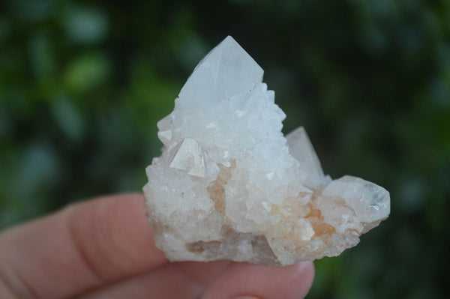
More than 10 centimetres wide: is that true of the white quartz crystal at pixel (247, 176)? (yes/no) No
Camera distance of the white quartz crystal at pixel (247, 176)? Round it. I'd estimate 17 centimetres.
